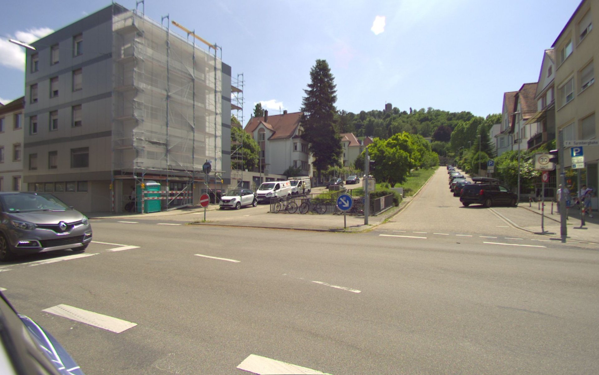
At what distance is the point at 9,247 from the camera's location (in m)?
6.97

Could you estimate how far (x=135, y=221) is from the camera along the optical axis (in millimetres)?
17188

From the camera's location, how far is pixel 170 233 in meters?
11.5

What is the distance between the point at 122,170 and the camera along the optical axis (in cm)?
2128

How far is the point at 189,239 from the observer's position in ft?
32.9

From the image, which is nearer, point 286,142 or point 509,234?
point 509,234

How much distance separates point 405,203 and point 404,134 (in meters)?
11.9

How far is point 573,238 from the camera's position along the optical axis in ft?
33.0

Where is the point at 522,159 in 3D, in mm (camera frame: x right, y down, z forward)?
(19683, -2232, 26906)

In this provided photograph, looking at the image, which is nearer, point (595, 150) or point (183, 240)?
point (183, 240)

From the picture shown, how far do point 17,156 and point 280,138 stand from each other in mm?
34241

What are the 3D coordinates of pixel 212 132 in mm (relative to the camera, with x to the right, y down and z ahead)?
(-7327, -4628, 27726)

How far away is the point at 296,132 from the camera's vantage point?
5542 cm

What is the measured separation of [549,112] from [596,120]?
15449mm

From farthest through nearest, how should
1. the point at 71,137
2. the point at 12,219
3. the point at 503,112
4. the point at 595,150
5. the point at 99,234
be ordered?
1. the point at 503,112
2. the point at 71,137
3. the point at 595,150
4. the point at 99,234
5. the point at 12,219

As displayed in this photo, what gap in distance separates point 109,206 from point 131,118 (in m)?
7.83

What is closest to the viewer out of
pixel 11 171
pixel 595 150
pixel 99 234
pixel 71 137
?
pixel 99 234

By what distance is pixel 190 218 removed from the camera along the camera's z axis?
61.0 ft

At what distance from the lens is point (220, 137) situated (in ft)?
93.9

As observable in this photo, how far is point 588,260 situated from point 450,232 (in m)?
4.96

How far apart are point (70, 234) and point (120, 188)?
16371mm

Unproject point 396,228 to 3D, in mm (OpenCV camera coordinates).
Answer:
(4223, 1690, 12937)

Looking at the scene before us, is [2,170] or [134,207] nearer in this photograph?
[134,207]
